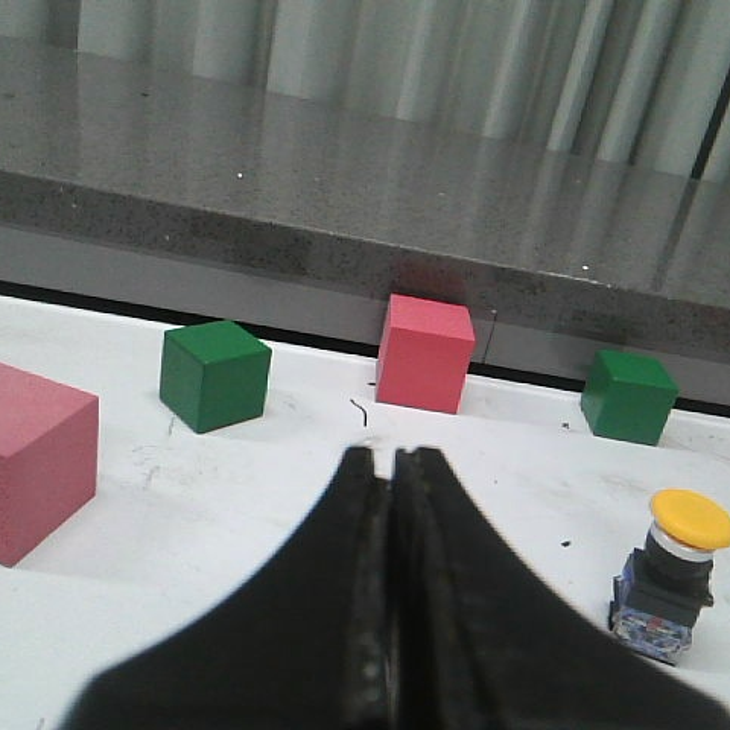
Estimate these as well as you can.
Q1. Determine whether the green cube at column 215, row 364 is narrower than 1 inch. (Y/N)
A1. N

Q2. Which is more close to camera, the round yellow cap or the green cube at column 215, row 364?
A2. the round yellow cap

